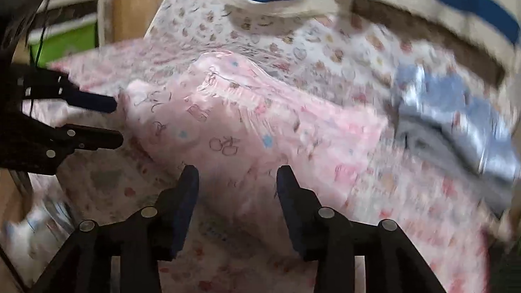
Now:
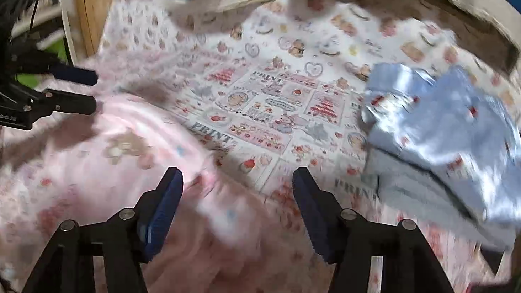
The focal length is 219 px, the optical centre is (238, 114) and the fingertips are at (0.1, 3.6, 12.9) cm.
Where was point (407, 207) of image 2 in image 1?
[427, 156]
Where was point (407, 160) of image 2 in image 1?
[425, 121]
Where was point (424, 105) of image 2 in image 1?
[434, 90]
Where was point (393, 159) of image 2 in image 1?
[416, 123]
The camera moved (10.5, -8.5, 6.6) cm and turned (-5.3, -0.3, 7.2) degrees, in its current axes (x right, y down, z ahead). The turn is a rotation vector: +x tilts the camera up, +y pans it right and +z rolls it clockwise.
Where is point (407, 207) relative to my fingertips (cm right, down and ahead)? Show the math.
In image 1: (427, 156)
Lens distortion: too large to triangulate
Depth ≈ 15.7 cm
Right of the camera ≈ 17.1 cm
Down from the camera ≈ 9.4 cm
Offset = (right, down, depth) - fingertips = (17.1, 9.4, 15.7) - (0.1, 3.6, 12.9) = (17.0, 5.8, 2.8) cm
Between the fingers? no
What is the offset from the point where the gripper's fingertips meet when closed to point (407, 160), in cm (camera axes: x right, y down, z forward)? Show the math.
In image 1: (425, 121)
Lens distortion: too large to triangulate
Depth ≈ 14.9 cm
Right of the camera ≈ 15.1 cm
Down from the camera ≈ 4.1 cm
Offset = (right, down, depth) - fingertips = (15.1, 4.1, 14.9) - (0.1, 3.6, 12.9) = (15.0, 0.5, 2.0) cm
Between the fingers? no
